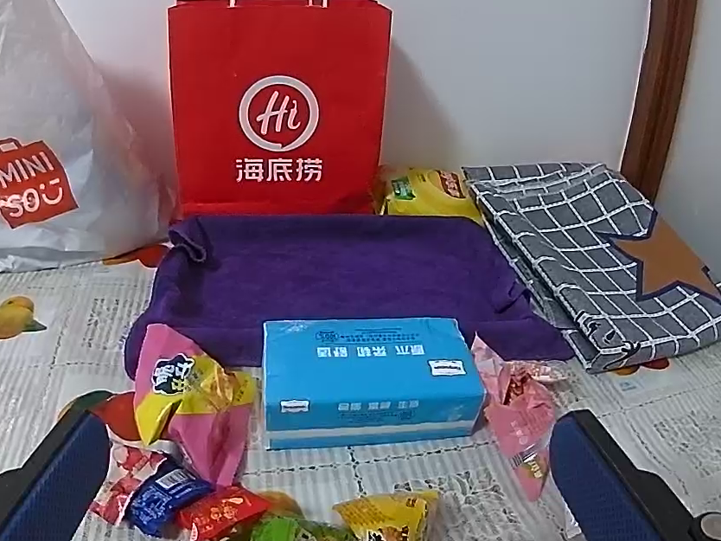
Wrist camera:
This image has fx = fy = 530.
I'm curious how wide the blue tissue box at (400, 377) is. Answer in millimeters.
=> about 93 millimeters
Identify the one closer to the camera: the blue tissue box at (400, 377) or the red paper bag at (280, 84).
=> the blue tissue box
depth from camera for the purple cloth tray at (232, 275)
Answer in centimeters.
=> about 55.2 centimeters
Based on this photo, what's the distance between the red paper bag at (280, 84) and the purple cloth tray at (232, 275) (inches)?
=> about 8.1 inches
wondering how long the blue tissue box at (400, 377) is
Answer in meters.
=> about 0.152 meters
